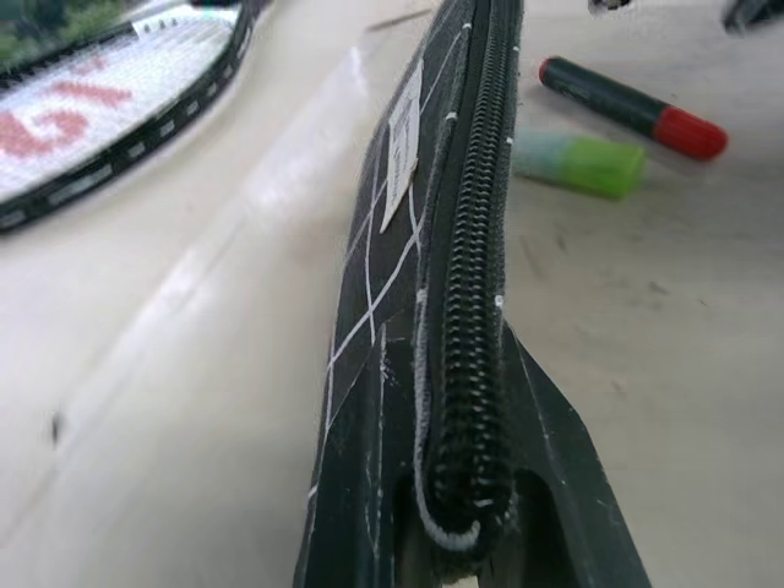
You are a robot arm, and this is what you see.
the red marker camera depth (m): 0.22
